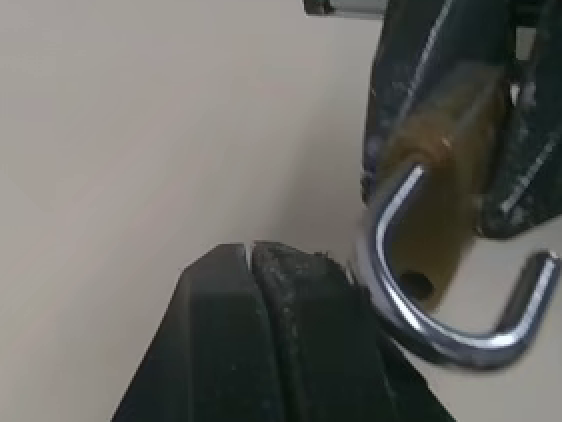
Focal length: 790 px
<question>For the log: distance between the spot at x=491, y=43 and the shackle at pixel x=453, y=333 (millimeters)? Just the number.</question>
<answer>58</answer>
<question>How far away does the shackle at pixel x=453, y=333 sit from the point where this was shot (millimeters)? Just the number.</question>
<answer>78</answer>
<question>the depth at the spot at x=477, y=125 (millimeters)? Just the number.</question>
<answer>100</answer>
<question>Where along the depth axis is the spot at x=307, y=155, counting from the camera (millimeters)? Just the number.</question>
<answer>314</answer>
